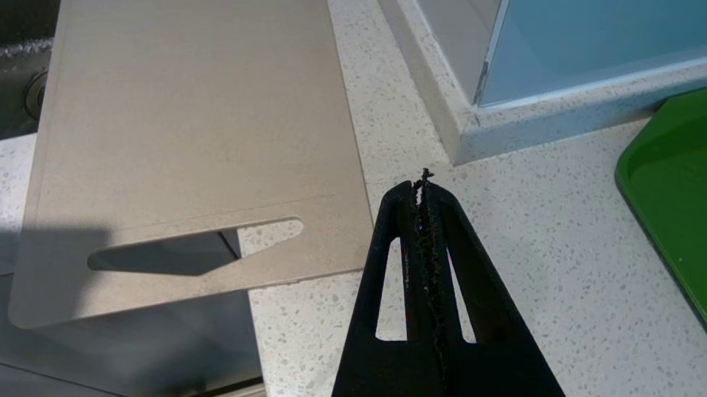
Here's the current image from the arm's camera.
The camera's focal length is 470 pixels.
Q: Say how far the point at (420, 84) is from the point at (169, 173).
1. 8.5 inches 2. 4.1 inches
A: 1
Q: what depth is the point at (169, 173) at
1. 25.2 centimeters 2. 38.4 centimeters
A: 2
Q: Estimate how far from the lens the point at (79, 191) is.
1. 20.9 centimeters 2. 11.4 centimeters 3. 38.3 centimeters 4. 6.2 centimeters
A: 3
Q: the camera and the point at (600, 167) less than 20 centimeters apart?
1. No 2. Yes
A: 1
